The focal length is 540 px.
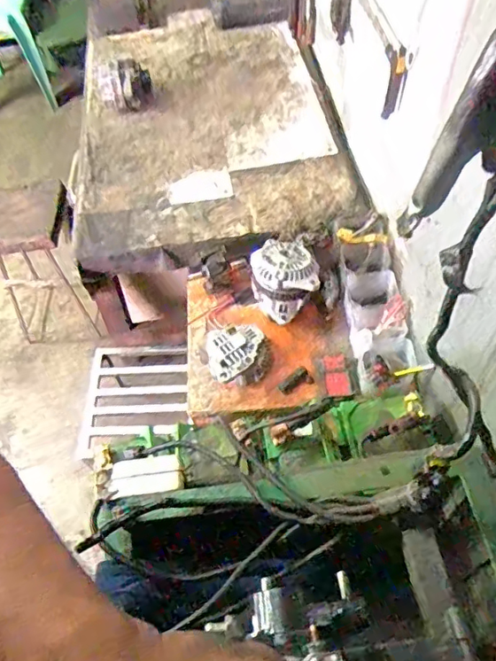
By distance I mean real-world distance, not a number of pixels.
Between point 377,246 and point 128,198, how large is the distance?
684 mm

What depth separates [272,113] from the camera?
62.45 inches

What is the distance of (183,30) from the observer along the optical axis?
184.2cm

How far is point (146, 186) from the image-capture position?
1535 mm

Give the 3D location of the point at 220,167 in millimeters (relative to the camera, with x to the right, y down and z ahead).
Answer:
(-76, -433, 1462)

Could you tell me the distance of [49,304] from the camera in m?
1.954

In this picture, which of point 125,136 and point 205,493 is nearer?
point 205,493

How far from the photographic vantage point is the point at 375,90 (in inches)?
58.99

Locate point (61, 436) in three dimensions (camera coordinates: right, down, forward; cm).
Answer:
(-58.8, 33.5, 166.7)

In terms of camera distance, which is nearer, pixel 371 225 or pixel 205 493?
pixel 205 493

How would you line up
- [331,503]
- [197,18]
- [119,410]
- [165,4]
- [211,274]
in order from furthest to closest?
[165,4], [197,18], [119,410], [211,274], [331,503]

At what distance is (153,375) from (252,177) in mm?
599

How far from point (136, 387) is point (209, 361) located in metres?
0.378

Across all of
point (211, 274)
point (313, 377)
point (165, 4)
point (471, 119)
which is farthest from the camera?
point (165, 4)

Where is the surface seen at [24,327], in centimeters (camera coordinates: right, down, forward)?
(-80.5, -0.8, 191.8)

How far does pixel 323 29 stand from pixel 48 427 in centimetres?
139.5

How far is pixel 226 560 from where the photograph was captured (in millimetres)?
693

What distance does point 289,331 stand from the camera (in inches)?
48.33

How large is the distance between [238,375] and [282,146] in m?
0.725

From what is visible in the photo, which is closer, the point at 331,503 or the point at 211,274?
the point at 331,503

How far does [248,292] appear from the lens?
131.2cm

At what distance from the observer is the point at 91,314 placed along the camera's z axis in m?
1.827

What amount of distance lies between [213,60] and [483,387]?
1443 mm
